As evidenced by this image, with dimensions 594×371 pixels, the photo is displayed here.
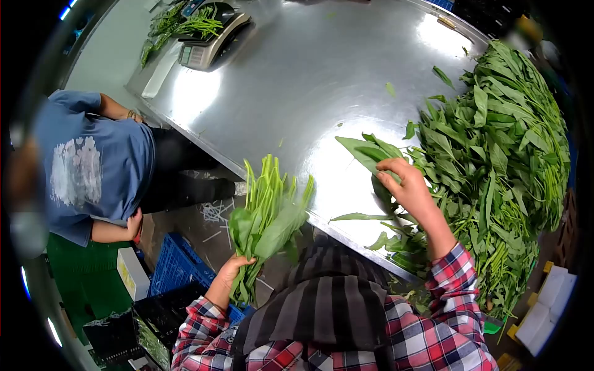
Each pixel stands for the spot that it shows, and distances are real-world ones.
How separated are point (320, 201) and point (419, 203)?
0.831 ft

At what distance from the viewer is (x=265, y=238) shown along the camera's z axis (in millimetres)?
364

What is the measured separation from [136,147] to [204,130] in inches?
11.04

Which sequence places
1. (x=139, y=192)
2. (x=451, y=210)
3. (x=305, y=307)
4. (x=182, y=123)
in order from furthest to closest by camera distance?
(x=182, y=123) → (x=139, y=192) → (x=451, y=210) → (x=305, y=307)

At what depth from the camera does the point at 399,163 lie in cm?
29.5

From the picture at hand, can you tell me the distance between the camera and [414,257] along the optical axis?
43.1 centimetres

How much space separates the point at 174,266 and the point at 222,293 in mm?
1490

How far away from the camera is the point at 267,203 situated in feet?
1.223

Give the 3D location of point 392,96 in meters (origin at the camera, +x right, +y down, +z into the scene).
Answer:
(0.263, -0.257, 0.457)

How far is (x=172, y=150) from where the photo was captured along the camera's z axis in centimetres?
71.9

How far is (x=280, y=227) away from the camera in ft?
1.223

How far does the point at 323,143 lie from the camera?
0.479 metres

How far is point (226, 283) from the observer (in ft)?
1.196

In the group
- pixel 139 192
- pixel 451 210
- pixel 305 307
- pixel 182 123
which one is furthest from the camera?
pixel 182 123

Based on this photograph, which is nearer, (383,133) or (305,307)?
(305,307)

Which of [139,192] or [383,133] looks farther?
[139,192]

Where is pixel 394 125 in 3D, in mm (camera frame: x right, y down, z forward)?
(249, -161, 444)

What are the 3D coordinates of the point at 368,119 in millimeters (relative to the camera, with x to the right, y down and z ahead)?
(178, -177, 460)

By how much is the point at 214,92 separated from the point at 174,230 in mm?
1513

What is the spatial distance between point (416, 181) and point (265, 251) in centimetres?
30.9

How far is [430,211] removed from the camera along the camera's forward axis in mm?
257

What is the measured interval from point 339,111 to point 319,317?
472mm
